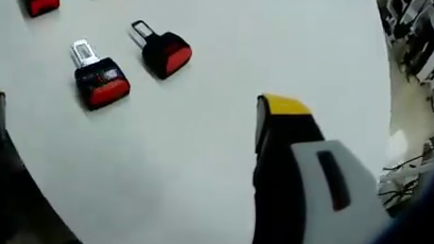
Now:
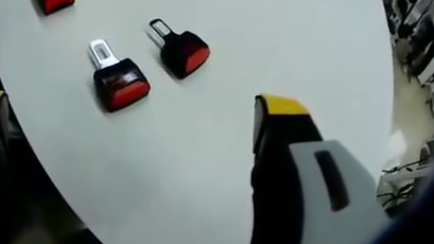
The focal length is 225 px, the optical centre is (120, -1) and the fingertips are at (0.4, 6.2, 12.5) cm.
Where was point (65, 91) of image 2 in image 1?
[48, 91]
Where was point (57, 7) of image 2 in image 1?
[43, 11]
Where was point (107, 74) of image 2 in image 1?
[88, 73]
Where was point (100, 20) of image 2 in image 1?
[84, 22]
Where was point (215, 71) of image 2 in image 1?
[199, 71]
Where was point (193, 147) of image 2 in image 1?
[175, 146]
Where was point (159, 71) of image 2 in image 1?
[140, 71]
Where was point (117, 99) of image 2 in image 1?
[97, 97]
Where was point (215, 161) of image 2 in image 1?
[198, 161]
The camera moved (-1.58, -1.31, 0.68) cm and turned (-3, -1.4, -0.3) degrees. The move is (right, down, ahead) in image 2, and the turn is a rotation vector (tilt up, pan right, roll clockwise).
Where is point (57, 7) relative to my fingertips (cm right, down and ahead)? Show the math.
In image 1: (43, 11)
Lens distortion: small
Corrected for the turn = (43, 11) rotated by (3, 1.4, 0.3) degrees = (49, -1)
Shift in x = 49 − 57 = -8 px, too small to triangulate
Depth by eye ≈ 31.4 cm
Right of the camera ≈ -8.9 cm
Down from the camera ≈ 1.3 cm
Offset = (right, down, depth) − fingertips = (-8.9, 1.3, 31.4) − (0.4, 6.2, 12.5) = (-9.3, -4.9, 18.9) cm
If I closed now, would that point be between the fingertips? no
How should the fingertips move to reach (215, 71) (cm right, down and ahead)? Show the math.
In image 1: (199, 71)
Lens distortion: too large to triangulate
Depth by eye ≈ 26.1 cm
Right of the camera ≈ 12.4 cm
Down from the camera ≈ 9.3 cm
Offset = (right, down, depth) − fingertips = (12.4, 9.3, 26.1) − (0.4, 6.2, 12.5) = (12.0, 3.1, 13.6) cm
If I closed now, would that point be between the fingertips? no
